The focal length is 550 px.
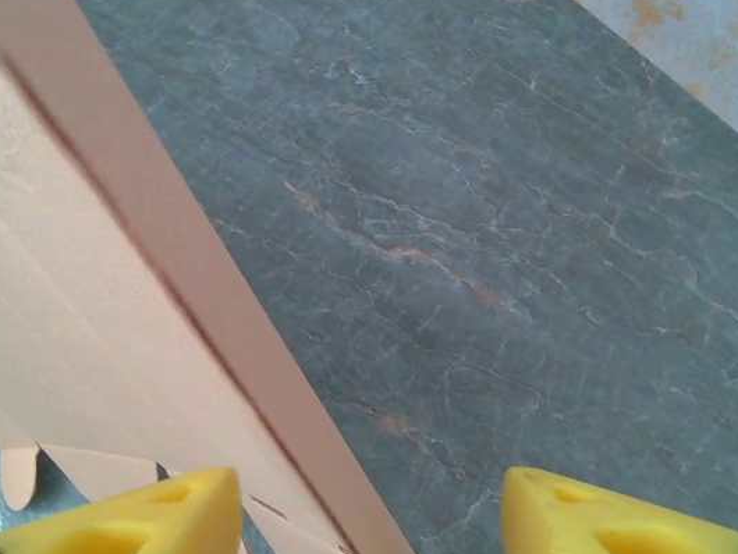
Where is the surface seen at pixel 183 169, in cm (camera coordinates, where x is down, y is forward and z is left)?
(-7.8, 39.6, 13.5)

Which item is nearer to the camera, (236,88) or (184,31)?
(236,88)

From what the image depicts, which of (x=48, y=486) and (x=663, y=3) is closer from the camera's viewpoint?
(x=48, y=486)

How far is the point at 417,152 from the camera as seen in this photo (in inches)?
15.85

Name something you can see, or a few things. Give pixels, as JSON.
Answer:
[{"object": "box", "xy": [128, 237]}]

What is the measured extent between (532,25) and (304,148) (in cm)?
23.5

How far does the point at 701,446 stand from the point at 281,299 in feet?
0.843

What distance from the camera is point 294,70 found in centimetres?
44.5

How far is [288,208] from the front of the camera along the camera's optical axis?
0.378 meters

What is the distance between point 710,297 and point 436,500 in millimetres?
219

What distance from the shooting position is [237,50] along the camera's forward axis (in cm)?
45.7

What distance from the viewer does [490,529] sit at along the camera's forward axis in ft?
0.913

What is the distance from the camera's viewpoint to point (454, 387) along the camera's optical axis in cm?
31.6

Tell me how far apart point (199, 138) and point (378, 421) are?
250 millimetres

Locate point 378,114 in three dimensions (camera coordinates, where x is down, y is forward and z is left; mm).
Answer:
(-124, 421, -7)

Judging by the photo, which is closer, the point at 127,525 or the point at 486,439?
the point at 127,525

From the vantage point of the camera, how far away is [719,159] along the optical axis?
0.399 metres

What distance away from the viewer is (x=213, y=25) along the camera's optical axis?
47.3 centimetres
